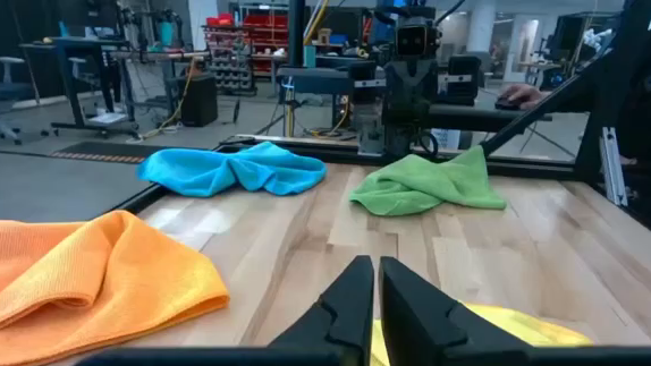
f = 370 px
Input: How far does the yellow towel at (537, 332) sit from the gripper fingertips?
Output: 8.4 in.
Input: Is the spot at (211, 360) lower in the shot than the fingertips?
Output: Yes.
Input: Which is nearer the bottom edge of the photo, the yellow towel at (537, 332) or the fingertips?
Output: The yellow towel at (537, 332).
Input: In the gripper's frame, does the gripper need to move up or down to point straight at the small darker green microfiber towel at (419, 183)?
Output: Down.
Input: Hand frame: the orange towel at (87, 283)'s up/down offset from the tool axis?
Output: Down 3.9 in.
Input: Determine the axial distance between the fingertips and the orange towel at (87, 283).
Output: 6.0 in.
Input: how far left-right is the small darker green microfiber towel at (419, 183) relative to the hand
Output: Right 3.4 in.
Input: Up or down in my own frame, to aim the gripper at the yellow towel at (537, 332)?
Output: Down.
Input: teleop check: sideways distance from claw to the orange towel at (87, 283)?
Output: Left 8.3 in.
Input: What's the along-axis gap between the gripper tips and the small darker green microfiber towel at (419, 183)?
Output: 14.1 in.
